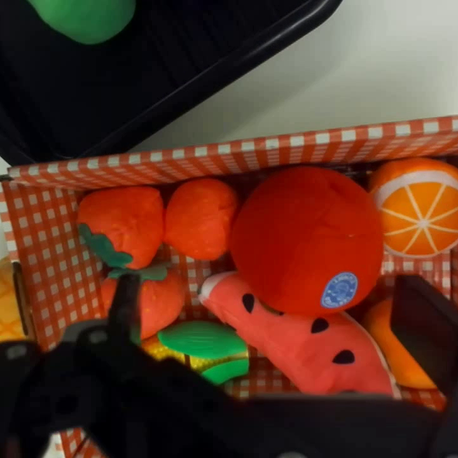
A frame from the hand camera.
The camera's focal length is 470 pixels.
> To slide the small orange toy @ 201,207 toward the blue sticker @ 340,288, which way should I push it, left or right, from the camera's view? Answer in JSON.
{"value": "right"}
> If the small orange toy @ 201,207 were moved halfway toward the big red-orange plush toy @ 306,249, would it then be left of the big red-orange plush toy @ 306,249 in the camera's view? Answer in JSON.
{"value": "yes"}
